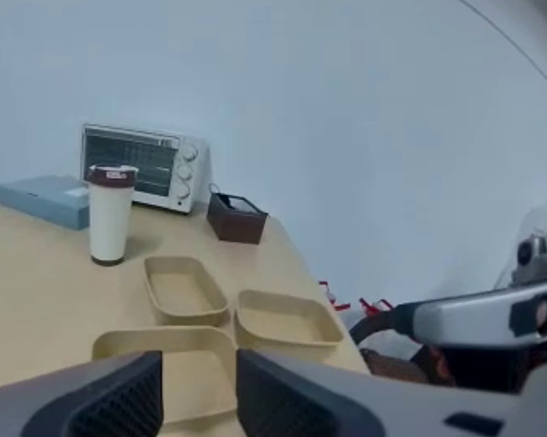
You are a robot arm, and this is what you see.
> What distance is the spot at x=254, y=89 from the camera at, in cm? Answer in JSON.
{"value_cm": 94.8}
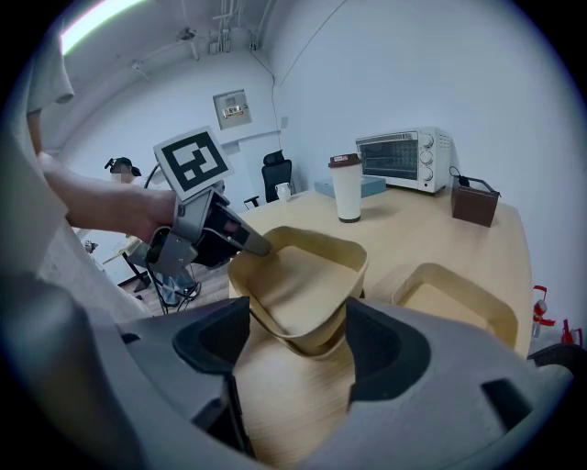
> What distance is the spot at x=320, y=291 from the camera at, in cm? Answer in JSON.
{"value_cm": 13.3}
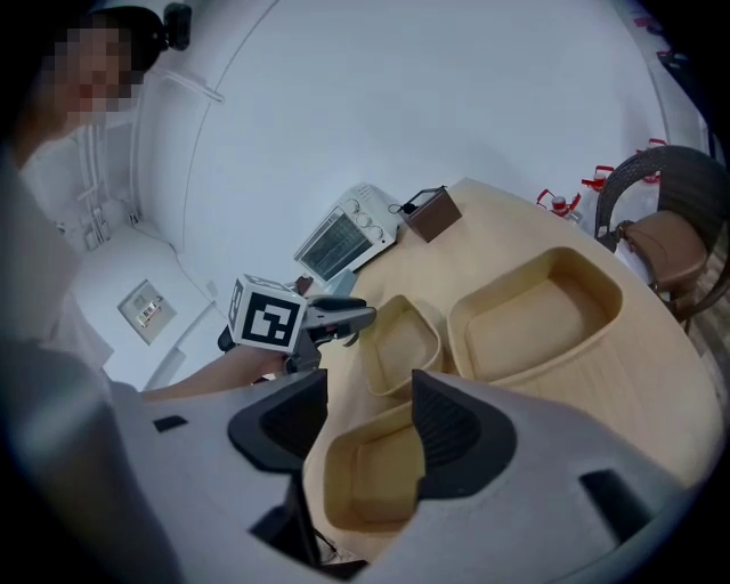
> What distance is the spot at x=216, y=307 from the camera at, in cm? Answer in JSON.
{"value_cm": 170.1}
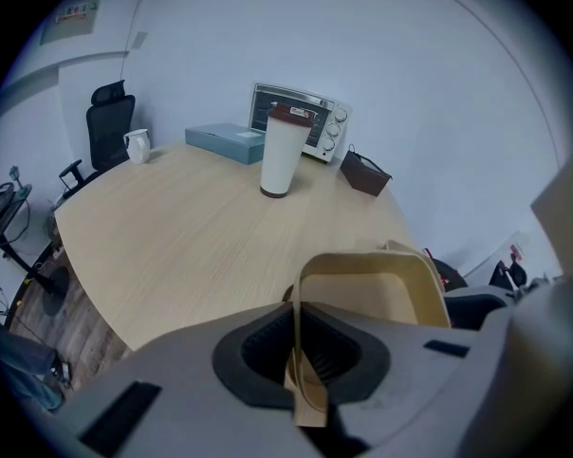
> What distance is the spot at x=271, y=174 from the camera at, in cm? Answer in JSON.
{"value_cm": 28.8}
